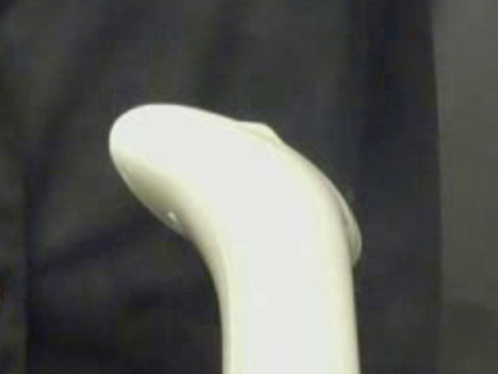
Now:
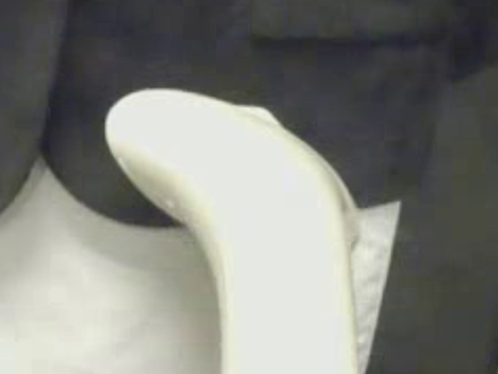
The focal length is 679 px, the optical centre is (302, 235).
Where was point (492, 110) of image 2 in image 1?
[449, 360]
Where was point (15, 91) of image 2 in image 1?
out of view
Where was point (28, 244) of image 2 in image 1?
out of view
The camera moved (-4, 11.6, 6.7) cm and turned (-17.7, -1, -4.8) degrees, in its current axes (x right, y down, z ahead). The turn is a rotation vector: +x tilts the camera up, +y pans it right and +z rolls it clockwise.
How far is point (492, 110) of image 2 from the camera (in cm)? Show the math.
Same point in image 1: (449, 360)
Lens distortion: too large to triangulate
Estimated depth: about 88.6 cm
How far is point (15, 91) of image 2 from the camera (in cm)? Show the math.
Same point in image 1: out of view, so can't triangulate
Estimated depth: about 25.7 cm
